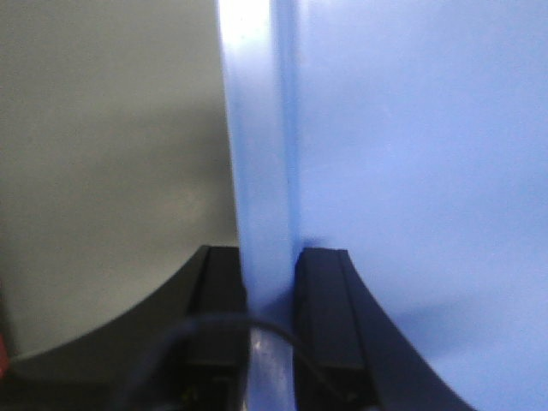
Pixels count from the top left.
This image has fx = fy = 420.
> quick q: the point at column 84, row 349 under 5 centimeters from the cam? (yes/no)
no
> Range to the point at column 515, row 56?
12.4 centimeters
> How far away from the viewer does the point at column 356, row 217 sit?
13.6 centimeters
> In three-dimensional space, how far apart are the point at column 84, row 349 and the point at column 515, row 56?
13.3 centimeters
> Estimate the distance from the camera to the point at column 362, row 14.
11.9 centimeters
